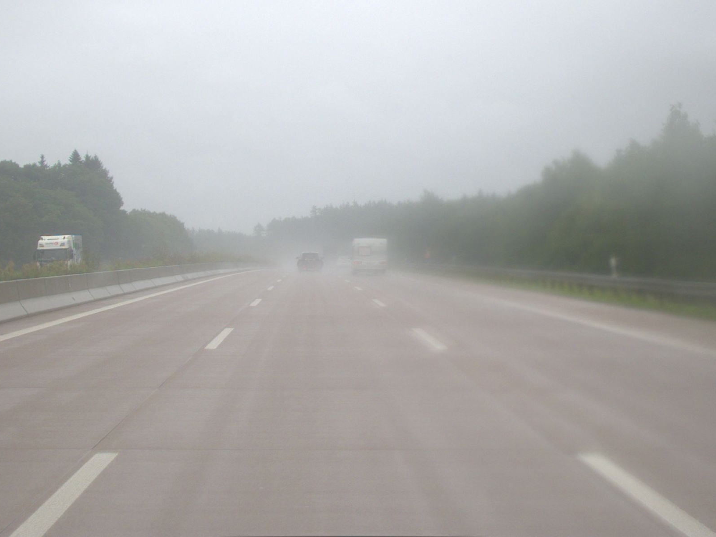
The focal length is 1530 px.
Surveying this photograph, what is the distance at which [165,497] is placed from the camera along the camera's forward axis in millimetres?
9343

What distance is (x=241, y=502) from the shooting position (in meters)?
9.27

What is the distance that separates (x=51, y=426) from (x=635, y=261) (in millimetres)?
36002

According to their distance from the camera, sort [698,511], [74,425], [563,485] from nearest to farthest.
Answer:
[698,511] < [563,485] < [74,425]

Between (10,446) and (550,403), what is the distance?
225 inches

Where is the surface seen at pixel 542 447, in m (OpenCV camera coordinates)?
(1.42, 1.37, 11.85)

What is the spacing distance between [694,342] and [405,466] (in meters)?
15.4

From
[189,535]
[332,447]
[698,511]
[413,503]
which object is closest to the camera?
[189,535]

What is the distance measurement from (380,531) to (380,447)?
3371 mm

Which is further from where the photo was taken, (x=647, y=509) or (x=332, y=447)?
(x=332, y=447)

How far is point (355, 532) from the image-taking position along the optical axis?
816cm

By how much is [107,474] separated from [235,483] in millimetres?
1073

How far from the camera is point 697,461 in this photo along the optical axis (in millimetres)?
11277

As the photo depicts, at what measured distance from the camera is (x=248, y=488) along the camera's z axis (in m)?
9.74

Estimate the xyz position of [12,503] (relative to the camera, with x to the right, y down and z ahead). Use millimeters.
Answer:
(-2044, 1379, 9054)

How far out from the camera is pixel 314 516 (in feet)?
28.9

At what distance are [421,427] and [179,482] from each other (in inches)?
141

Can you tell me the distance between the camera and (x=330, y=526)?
27.3 feet

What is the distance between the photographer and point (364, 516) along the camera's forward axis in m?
8.68

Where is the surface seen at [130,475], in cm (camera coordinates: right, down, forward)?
(-152, 138, 1028)

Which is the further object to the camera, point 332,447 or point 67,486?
point 332,447

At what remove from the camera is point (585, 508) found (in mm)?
9137

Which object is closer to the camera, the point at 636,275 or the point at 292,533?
the point at 292,533
